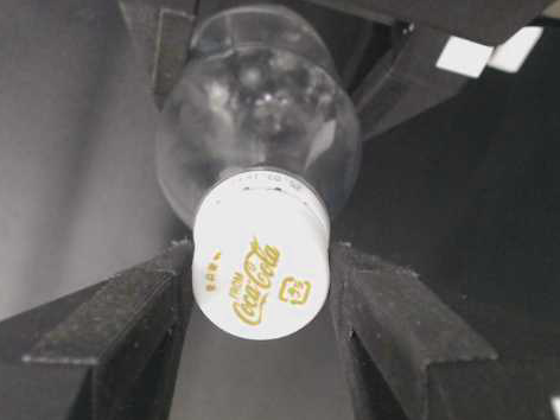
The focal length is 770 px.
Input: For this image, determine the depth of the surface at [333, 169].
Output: 22.1 cm.
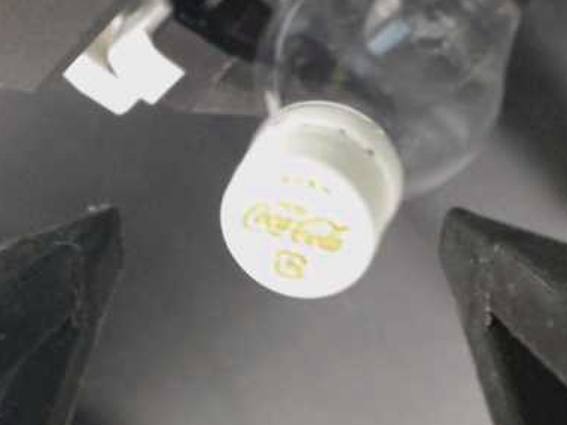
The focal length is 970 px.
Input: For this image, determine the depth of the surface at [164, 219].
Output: 43.9 cm.
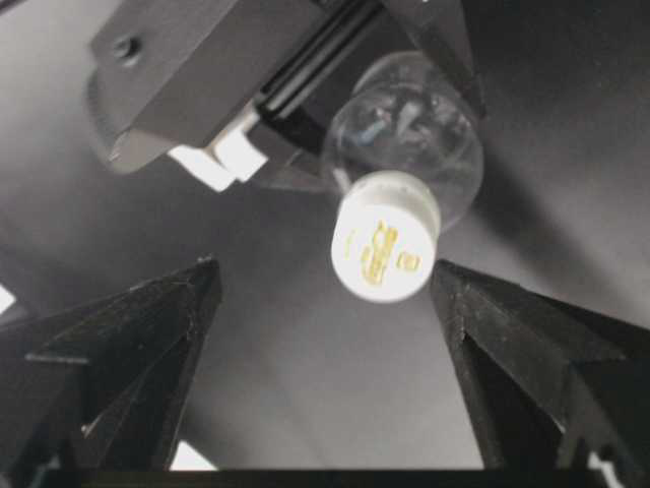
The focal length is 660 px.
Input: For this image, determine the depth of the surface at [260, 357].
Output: 46.8 cm.
